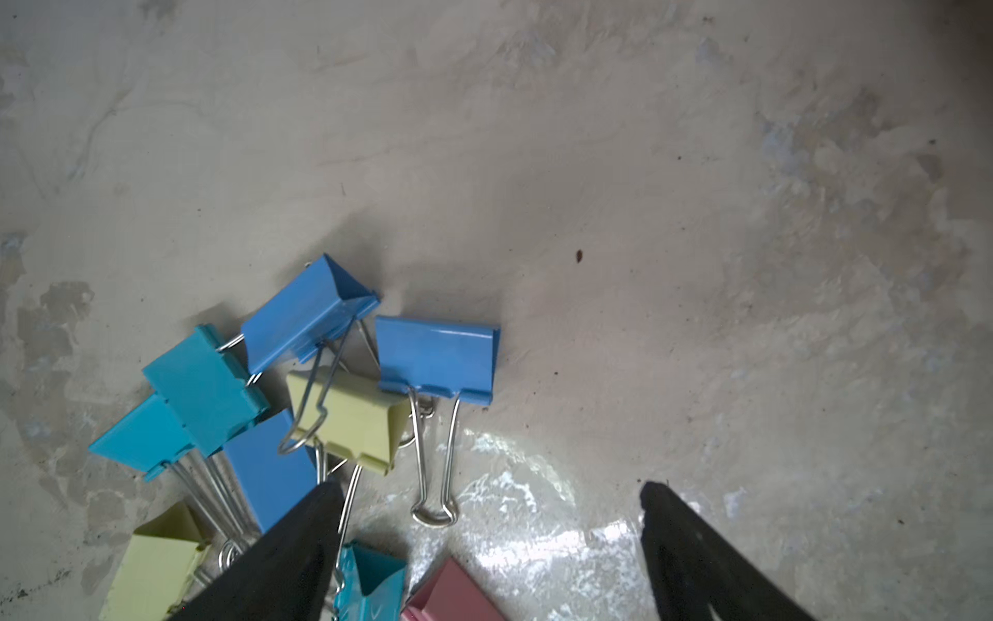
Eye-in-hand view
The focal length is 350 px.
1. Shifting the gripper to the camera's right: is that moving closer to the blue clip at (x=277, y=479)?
No.
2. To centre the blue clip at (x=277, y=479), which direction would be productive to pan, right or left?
Left.
